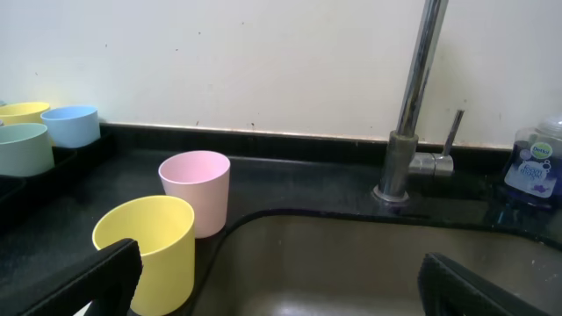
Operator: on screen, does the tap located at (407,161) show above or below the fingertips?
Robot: The tap located at (407,161) appears above the fingertips in the picture.
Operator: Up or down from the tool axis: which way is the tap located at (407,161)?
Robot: In gripper coordinates, pointing straight at the tap located at (407,161) requires the gripper to move down.
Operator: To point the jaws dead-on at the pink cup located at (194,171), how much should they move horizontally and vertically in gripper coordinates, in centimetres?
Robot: Shift 10.6 centimetres to the left and 9.7 centimetres down.
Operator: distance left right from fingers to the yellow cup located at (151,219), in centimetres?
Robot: 12.2 centimetres to the left, approximately.
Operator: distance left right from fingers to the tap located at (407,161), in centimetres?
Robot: 16.0 centimetres to the right, approximately.
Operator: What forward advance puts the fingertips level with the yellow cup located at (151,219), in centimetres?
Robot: It's 13.7 centimetres.
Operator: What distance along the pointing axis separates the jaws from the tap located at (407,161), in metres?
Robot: I'd say 0.261 metres.
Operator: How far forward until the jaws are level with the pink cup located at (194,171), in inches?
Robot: The pink cup located at (194,171): 8.8 inches.
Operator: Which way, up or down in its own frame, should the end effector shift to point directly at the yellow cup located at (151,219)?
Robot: The gripper should go down.
